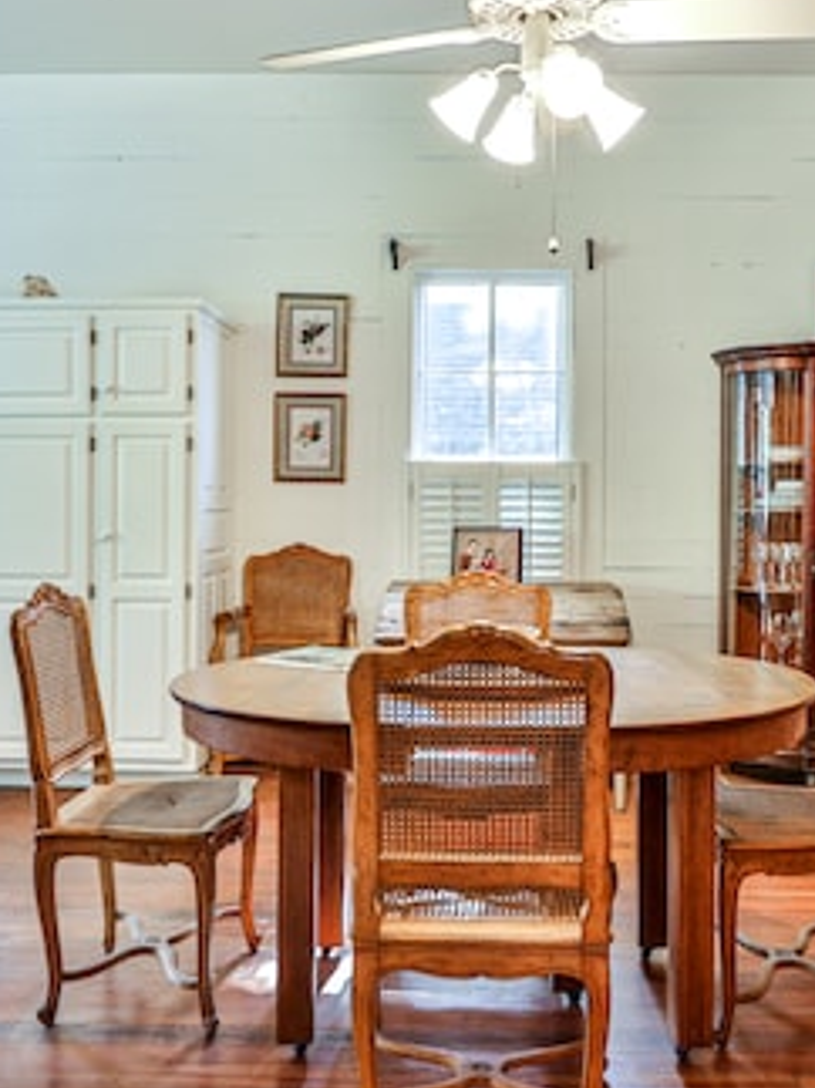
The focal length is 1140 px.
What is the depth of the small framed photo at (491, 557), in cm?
510.9
